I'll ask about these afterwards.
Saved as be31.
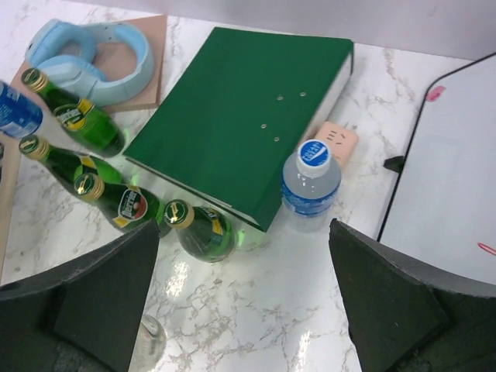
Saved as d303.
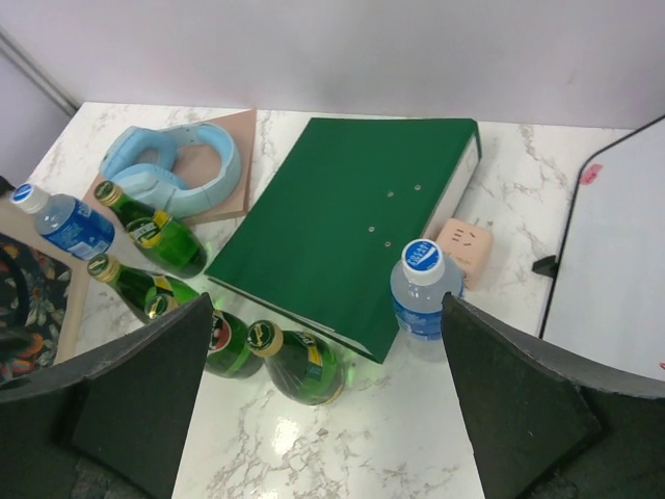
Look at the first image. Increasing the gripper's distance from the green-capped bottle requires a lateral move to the right.
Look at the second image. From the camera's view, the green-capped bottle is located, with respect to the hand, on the left.
